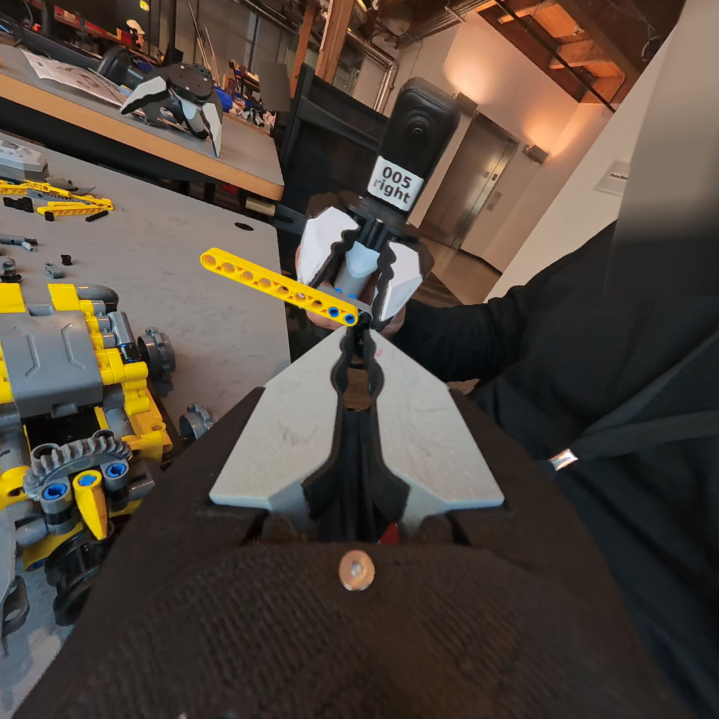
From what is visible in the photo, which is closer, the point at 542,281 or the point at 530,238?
the point at 542,281

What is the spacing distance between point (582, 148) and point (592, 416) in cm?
625.9

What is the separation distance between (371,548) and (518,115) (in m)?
6.68

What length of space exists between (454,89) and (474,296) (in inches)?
136.66

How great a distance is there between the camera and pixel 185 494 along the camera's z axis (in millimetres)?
65

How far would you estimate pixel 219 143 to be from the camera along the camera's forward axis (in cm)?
57.7

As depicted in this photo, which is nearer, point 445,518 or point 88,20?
point 445,518

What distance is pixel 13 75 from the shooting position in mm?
463

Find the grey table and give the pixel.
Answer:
(194, 252)

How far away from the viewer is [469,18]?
409.9 cm

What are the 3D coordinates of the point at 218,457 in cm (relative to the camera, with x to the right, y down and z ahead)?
(-3.4, 2.4, 7.3)

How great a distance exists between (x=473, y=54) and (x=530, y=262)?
3907 mm

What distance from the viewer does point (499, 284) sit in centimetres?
302.1

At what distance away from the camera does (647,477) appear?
7.03 inches

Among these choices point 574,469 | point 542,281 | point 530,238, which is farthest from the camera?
point 530,238

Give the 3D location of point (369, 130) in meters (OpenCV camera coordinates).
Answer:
(0.032, -0.716, 0.945)

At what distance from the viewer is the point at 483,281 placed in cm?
497.0

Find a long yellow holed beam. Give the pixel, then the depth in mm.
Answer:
[272, 286], 135 mm

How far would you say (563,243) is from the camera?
2492 mm
